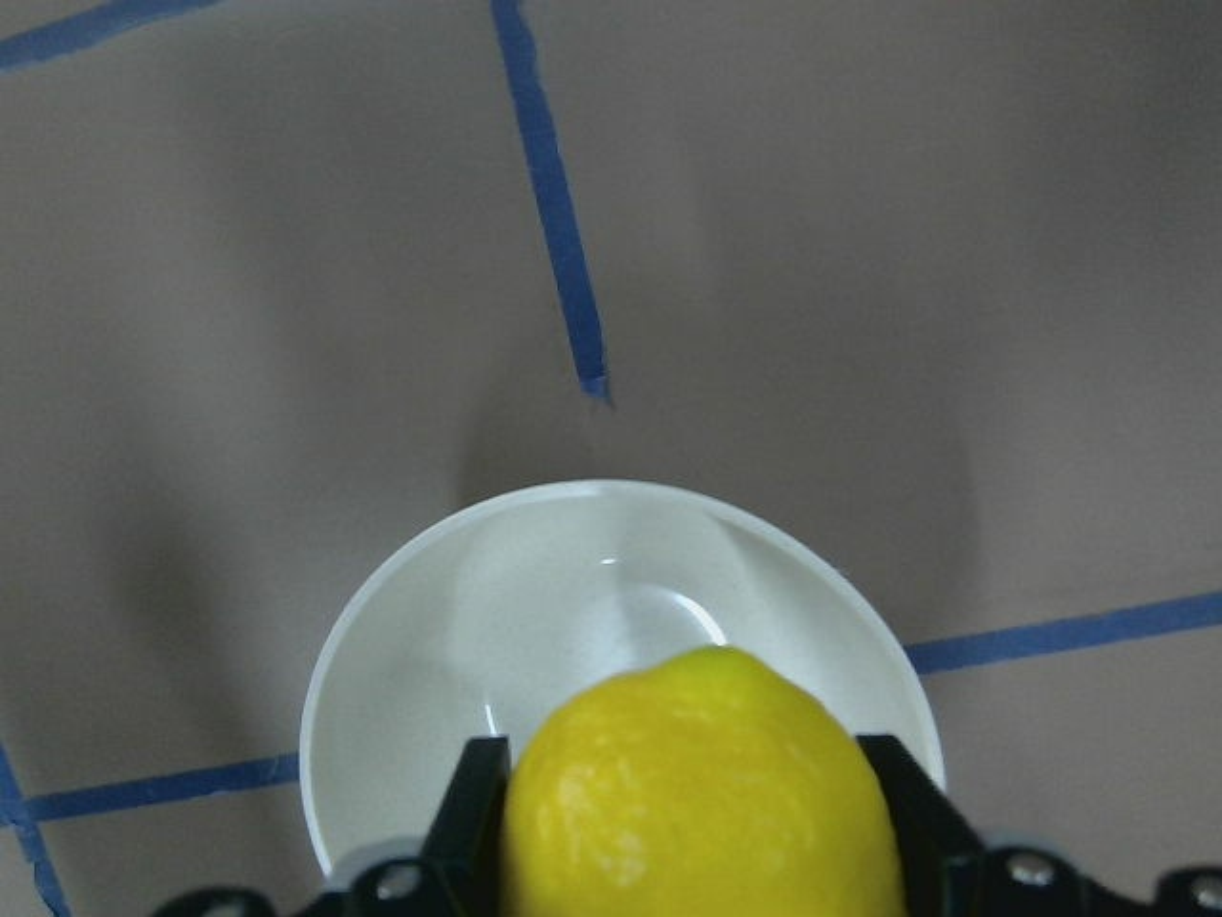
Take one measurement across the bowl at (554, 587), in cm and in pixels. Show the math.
Real span ≈ 13.6 cm
Opposite edges: (307, 698), (880, 615)
Apparent span = √((880 − 307)² + (698 − 615)²) = 579 px
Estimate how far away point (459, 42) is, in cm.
25.0
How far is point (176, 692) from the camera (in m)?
0.300
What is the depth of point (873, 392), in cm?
25.3
